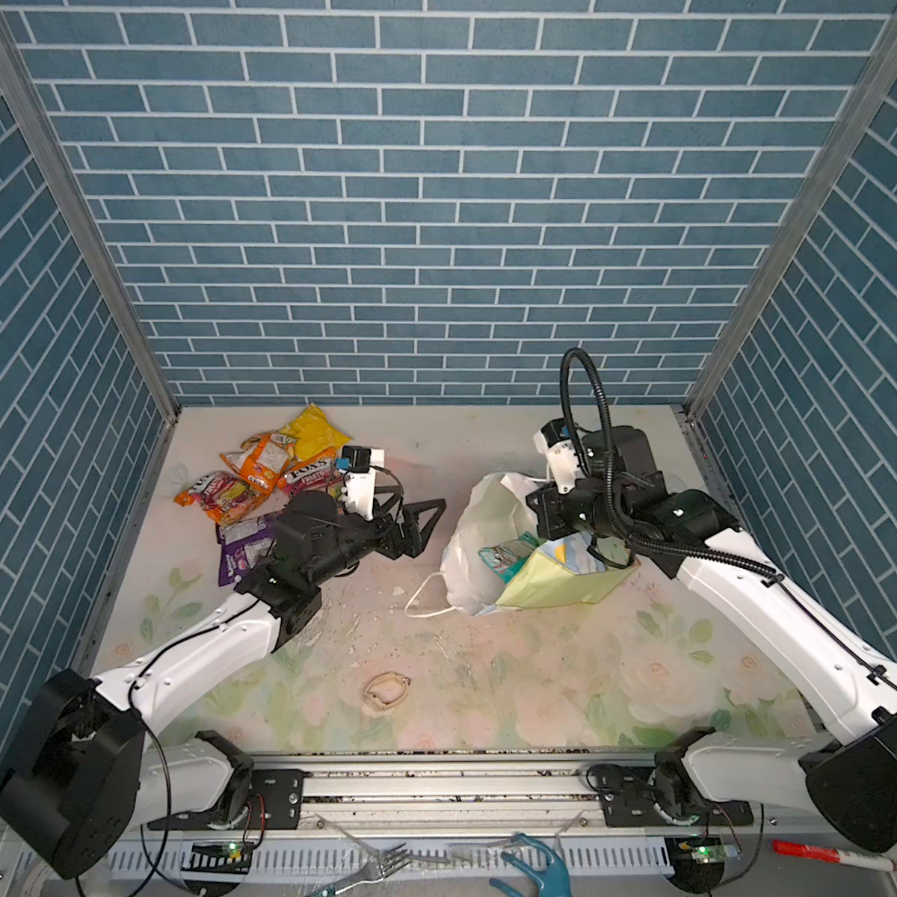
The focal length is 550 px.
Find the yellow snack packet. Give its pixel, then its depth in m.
(315, 434), 1.157 m
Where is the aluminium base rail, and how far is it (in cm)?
(379, 792), 76.9 cm
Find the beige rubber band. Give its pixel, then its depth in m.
(374, 704), 0.820 m
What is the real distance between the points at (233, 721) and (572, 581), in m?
0.541
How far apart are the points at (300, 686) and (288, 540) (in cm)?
37.3
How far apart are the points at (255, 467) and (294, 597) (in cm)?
50.1
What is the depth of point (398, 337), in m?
1.140
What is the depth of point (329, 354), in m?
1.177
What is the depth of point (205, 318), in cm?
110.7
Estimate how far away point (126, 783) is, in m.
0.432
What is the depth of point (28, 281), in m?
0.823
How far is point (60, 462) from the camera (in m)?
0.889
